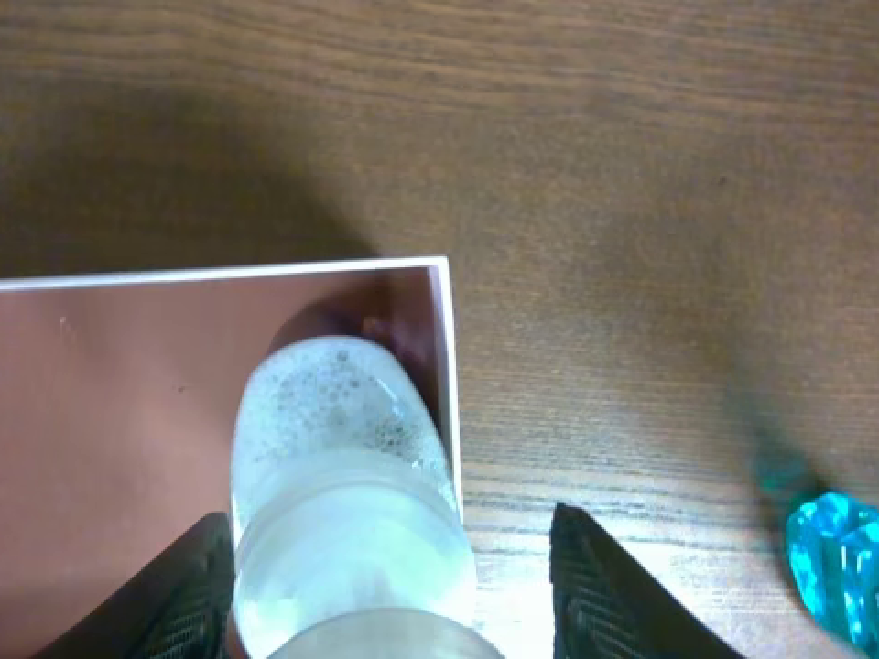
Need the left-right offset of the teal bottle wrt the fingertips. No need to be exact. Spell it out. Right by eighteen centimetres
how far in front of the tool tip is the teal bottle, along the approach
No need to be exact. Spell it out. Eight centimetres
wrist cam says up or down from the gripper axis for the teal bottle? Down
